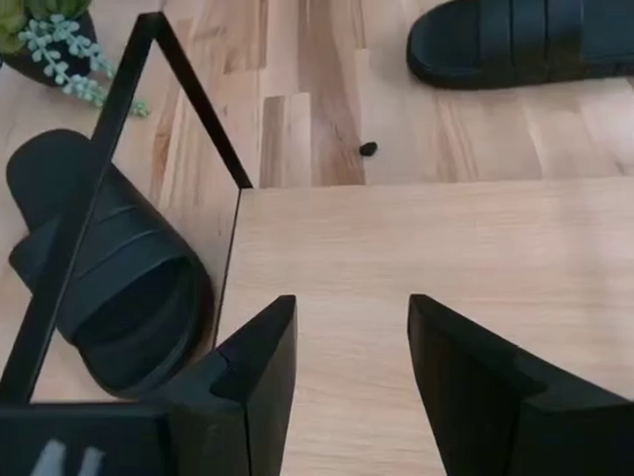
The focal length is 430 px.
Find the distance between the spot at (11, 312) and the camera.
343 millimeters

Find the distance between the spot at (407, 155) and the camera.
355 millimeters

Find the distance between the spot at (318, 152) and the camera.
370 millimeters

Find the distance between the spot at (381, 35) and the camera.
425 millimeters

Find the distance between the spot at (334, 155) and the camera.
366 millimeters

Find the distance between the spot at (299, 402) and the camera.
237 millimeters

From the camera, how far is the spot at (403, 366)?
235 millimeters

